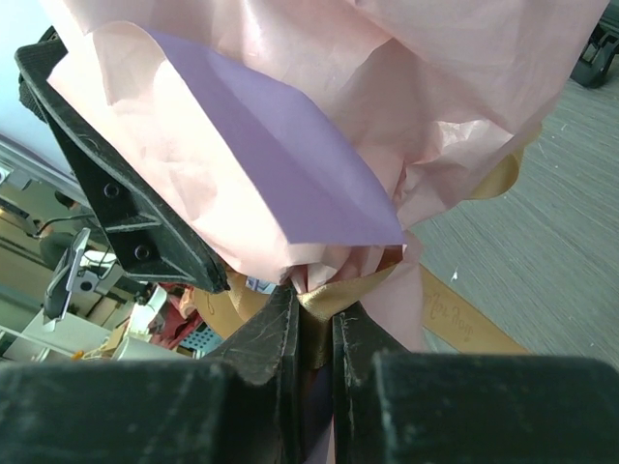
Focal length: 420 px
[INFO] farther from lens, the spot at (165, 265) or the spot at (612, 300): The spot at (612, 300)
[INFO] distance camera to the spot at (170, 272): 17.3 centimeters
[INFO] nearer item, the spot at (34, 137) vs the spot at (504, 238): The spot at (504, 238)
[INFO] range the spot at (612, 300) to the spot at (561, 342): 6.2 centimeters
